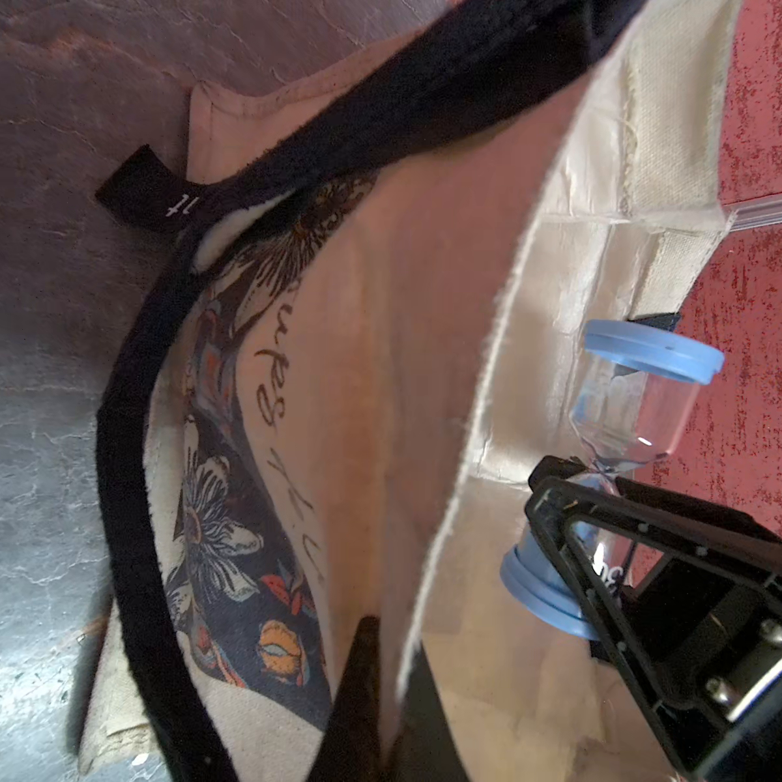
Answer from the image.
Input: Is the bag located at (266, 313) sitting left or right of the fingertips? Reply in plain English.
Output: Left, judging by the image.
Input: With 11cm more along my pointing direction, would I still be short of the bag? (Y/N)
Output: N.
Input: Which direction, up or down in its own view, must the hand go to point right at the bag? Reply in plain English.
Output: Go up.
